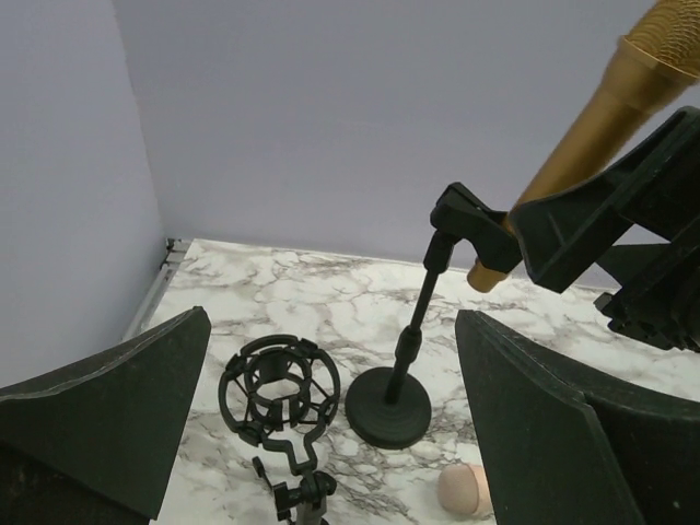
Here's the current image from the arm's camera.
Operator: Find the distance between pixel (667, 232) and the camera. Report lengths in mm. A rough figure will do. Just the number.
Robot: 197
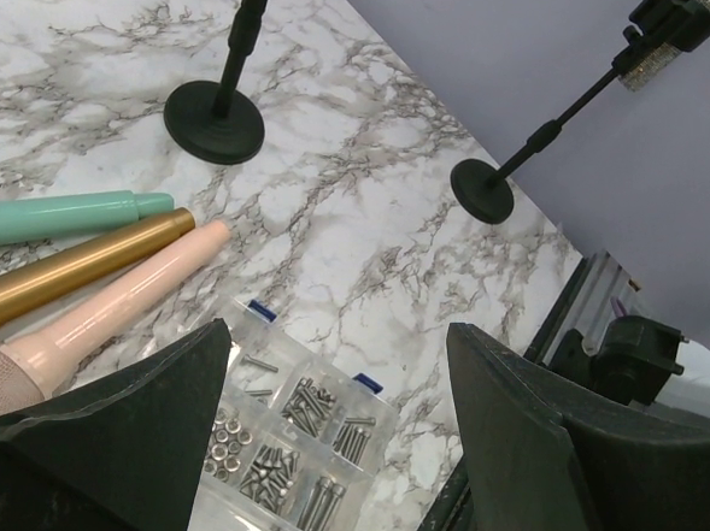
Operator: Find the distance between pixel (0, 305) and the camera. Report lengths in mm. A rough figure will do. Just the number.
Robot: 332
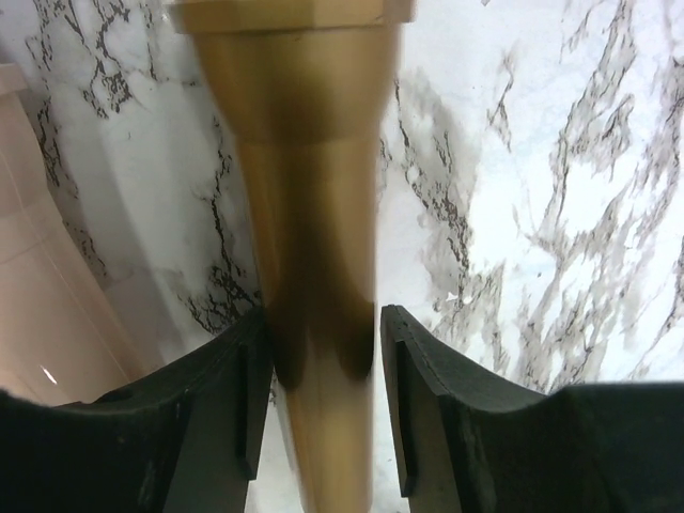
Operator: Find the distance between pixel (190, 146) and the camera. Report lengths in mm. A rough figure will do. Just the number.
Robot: 124
